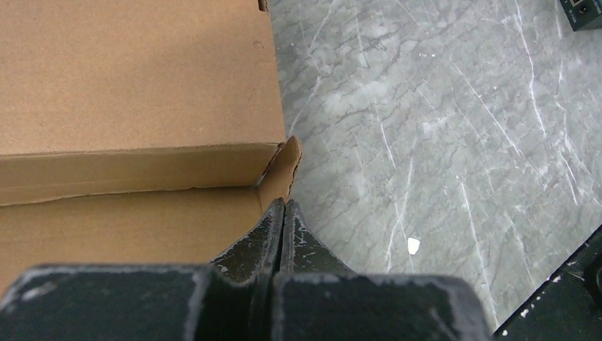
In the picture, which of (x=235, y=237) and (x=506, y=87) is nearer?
(x=235, y=237)

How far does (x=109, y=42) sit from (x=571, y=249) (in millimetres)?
308

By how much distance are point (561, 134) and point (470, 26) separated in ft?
0.370

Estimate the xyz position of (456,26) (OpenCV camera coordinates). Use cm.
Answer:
(12.3, -11.3, 26.0)

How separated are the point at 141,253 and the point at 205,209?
3.7cm

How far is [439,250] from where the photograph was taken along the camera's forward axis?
8.25 inches

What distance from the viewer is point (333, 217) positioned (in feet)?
0.645

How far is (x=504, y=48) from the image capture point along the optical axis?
269 mm

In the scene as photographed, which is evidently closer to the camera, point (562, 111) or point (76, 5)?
point (76, 5)

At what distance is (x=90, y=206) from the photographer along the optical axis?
0.163 metres

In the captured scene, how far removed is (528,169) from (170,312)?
0.280 meters

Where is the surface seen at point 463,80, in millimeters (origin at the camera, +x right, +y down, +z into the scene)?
(122, -68, 249)

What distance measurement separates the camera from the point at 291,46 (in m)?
0.216

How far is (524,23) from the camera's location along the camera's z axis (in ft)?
0.927

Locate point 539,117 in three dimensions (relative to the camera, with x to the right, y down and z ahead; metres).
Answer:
(0.188, -0.042, 0.260)

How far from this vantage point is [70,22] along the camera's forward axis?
4.71 inches

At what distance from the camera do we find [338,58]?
0.224 metres

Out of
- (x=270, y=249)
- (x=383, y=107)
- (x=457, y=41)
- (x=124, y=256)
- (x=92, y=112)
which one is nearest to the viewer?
(x=270, y=249)

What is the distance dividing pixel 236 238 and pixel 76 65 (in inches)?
4.12

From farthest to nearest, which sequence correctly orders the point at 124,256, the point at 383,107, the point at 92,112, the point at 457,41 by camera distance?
the point at 457,41
the point at 383,107
the point at 124,256
the point at 92,112

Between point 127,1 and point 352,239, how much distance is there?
0.523 feet

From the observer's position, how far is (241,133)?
0.422 ft

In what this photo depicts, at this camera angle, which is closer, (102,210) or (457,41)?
(102,210)
